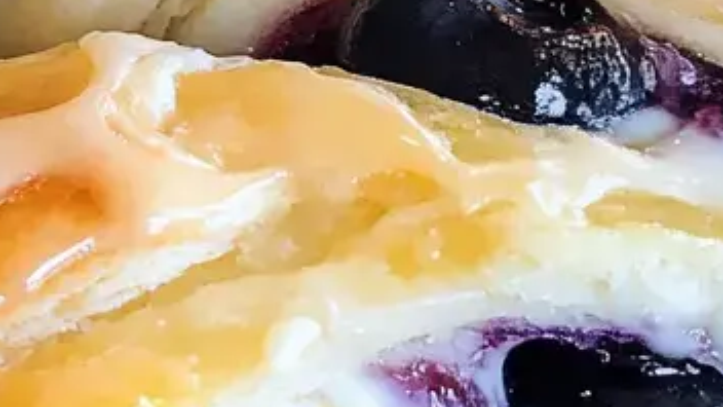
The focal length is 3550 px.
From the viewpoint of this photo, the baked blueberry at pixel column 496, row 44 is one hundred seventy-one millimetres away.
